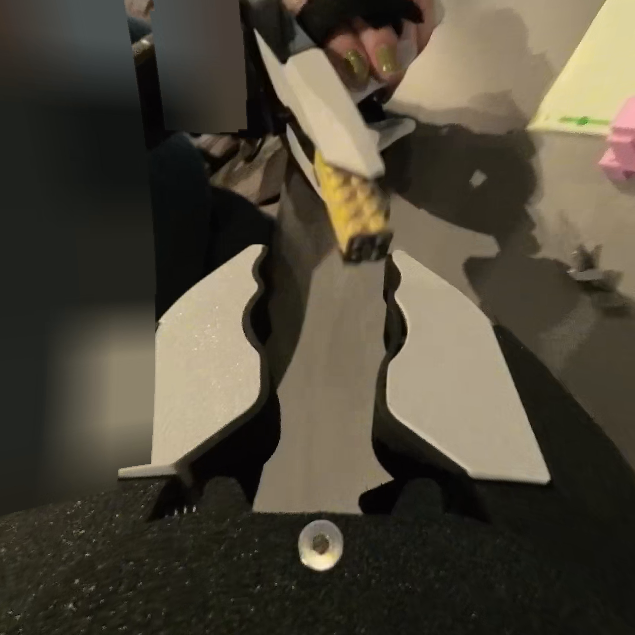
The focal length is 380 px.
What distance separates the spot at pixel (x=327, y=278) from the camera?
Around 29.1 cm.
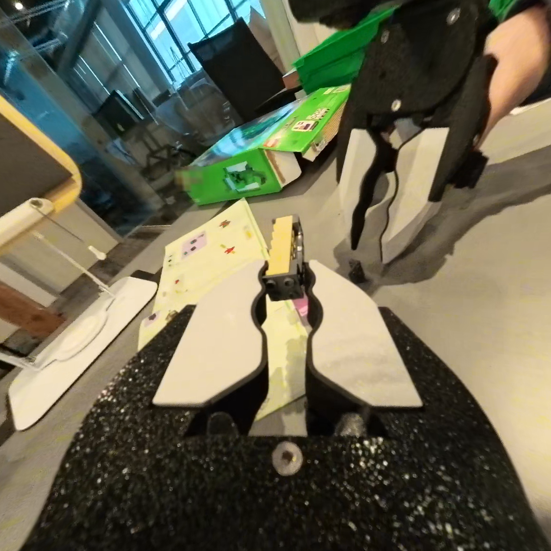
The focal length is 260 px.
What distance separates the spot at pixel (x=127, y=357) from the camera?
Around 30.7 cm.
